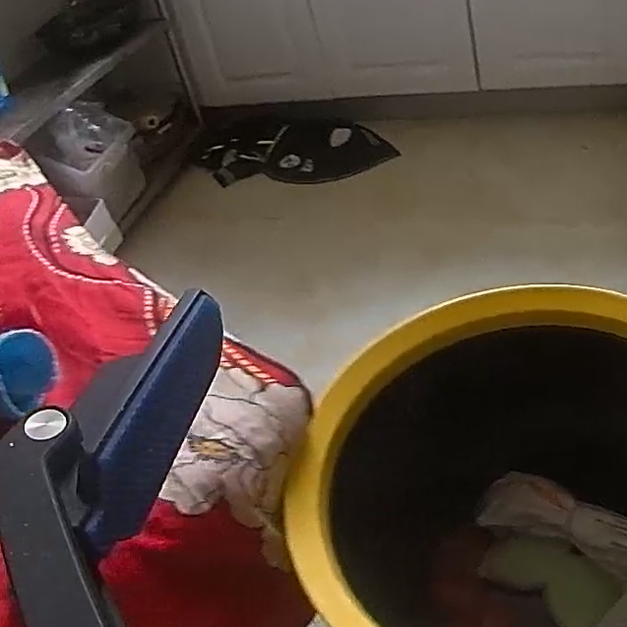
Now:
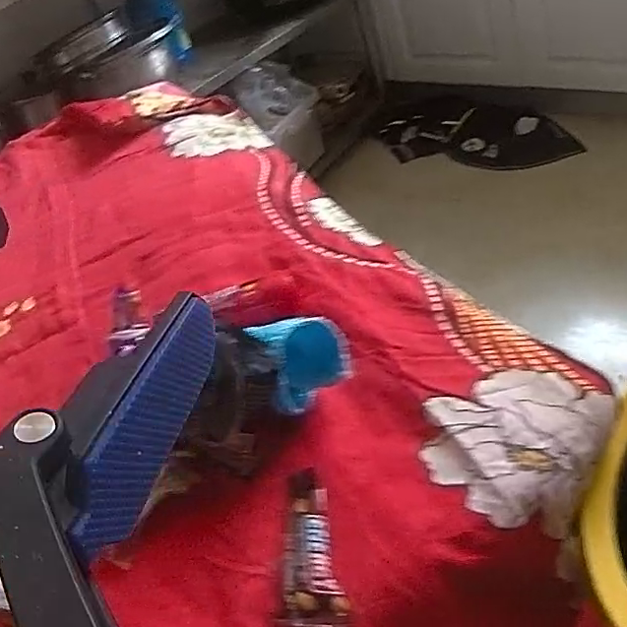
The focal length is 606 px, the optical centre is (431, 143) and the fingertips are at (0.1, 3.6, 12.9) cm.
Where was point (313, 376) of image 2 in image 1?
[34, 382]
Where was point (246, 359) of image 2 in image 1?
out of view
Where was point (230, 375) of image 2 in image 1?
out of view
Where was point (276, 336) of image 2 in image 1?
out of view
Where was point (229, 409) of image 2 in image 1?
out of view
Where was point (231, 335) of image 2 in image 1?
out of view
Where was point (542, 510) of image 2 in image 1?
[225, 497]
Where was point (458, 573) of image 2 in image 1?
[154, 557]
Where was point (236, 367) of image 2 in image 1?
out of view
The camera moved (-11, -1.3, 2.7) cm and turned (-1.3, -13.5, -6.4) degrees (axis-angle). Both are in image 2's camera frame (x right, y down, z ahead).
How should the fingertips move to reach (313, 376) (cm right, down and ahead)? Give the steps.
Match in image 1: (34, 382)
Lens distortion: too large to triangulate
Estimated depth: about 29.0 cm
Right of the camera: about -6.0 cm
Down from the camera: about 12.0 cm
Offset = (right, down, depth) - fingertips = (-6.0, 12.0, 29.0) - (0.1, 3.6, 12.9) = (-6.1, 8.4, 16.1) cm
Is that point where the fingertips would close? no
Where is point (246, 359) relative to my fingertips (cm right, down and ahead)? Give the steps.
Match in image 1: out of view, so can't triangulate
Estimated depth: about 26.1 cm
Right of the camera: about -8.6 cm
Down from the camera: about 10.1 cm
Offset = (right, down, depth) - fingertips = (-8.6, 10.1, 26.1) - (0.1, 3.6, 12.9) = (-8.7, 6.5, 13.2) cm
Is that point where the fingertips would close? no
